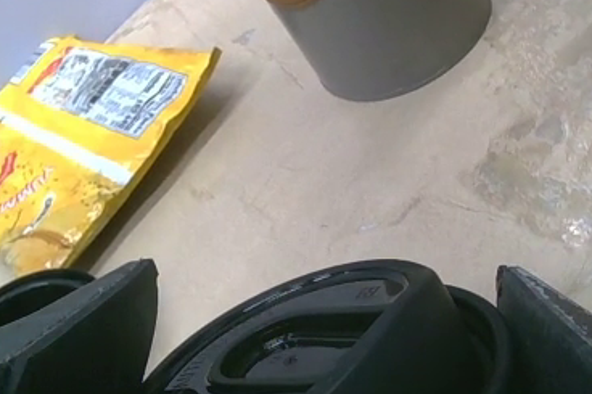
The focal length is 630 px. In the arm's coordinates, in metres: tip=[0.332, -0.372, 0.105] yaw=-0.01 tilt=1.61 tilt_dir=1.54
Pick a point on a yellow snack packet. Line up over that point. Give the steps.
Yellow snack packet: at (47, 164)
Going straight down, the gripper lands at: (324, 290)
Gap right in the image ≈ -0.234 m
Gap up in the image ≈ 0.198 m
Image right, in the arm's axes = (cos(yaw), sin(yaw)) = (cos(-0.01), sin(-0.01)) = (1.000, -0.010)
Image up, in the arm's axes = (-sin(yaw), cos(yaw)) = (0.010, 1.000)
Move = gap right · image right + gap up · image up = -0.234 · (1.000, -0.010) + 0.198 · (0.010, 1.000) = (-0.232, 0.200) m
Target = tip + move = (0.332, -0.372) + (-0.232, 0.200) = (0.100, -0.172) m
Length of the move = √((-0.232)² + 0.200²) = 0.306 m
Lined up already (within 0.02 m)? 0.306 ≥ 0.02, so no
